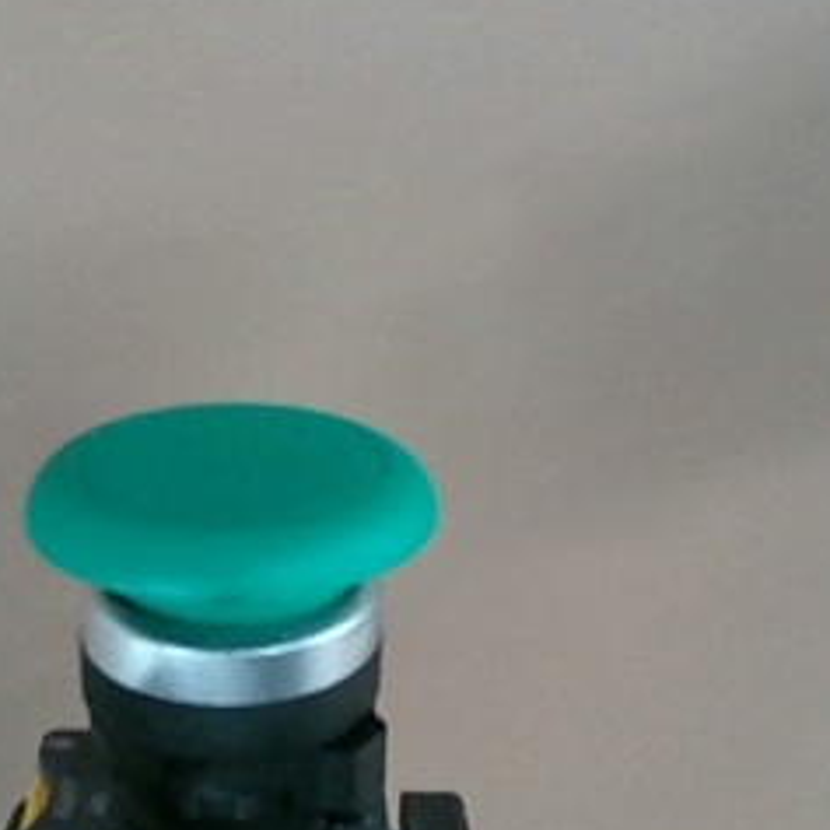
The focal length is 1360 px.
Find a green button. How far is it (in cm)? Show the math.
Pixel: (225, 516)
Edges: (29, 525), (436, 525)
Apparent span = 436 - 29 = 407 px
Physical span ~ 3.9 cm
Depth = focal length * physical span / apparent span = 1360 * 3.9 / 407 = 13.0 cm
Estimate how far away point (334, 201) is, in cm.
26.5
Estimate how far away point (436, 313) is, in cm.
27.2
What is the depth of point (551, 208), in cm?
26.9
